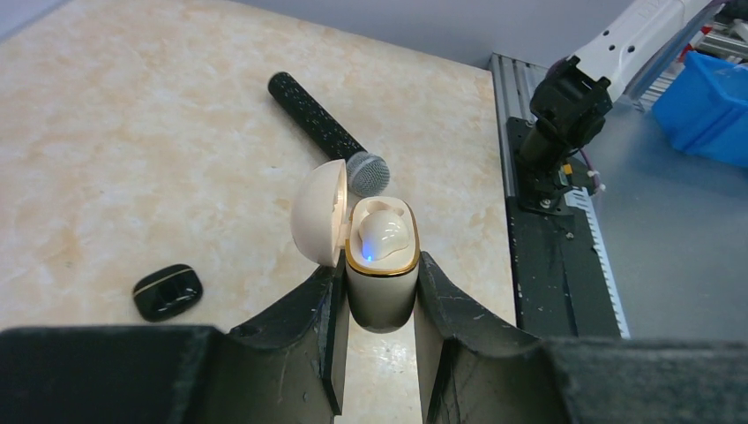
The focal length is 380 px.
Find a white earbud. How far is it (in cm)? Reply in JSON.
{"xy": [383, 230], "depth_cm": 10.9}
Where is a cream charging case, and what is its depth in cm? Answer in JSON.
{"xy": [383, 278], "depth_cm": 10.4}
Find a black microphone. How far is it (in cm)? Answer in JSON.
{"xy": [367, 170], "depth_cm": 43.4}
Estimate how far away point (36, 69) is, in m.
0.486
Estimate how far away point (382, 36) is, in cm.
77.1
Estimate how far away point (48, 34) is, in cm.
53.4
